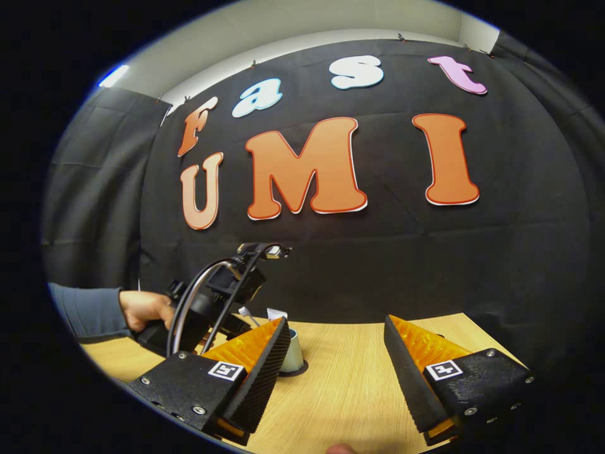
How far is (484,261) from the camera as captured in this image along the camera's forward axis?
357mm

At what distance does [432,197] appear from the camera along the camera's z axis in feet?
1.331

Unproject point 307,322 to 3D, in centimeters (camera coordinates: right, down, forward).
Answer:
(0.4, 33.9, 57.1)

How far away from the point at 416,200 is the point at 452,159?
0.164 metres

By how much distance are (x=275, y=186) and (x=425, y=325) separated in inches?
24.19

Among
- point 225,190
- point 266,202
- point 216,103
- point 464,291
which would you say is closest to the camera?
point 464,291

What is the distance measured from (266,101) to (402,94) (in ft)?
1.607

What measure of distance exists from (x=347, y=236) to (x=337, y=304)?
22.6 cm

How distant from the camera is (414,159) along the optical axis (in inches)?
16.47

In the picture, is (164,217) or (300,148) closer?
(300,148)

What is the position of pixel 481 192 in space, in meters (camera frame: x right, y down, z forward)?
(0.437, -0.107, 0.347)

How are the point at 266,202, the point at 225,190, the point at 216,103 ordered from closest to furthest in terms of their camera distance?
the point at 266,202, the point at 225,190, the point at 216,103

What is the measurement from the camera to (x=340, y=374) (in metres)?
0.284

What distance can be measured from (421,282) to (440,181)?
0.297 meters

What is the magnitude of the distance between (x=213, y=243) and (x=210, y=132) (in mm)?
552

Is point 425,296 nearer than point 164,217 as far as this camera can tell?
Yes

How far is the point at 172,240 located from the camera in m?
0.813

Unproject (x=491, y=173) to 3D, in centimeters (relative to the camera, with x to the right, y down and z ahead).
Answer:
(47.4, -16.6, 32.8)

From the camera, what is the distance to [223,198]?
2.200 ft

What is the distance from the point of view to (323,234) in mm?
527

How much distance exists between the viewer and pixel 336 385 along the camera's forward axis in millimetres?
250

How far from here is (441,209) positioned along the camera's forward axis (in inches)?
15.73

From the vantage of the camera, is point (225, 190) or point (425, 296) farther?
point (225, 190)
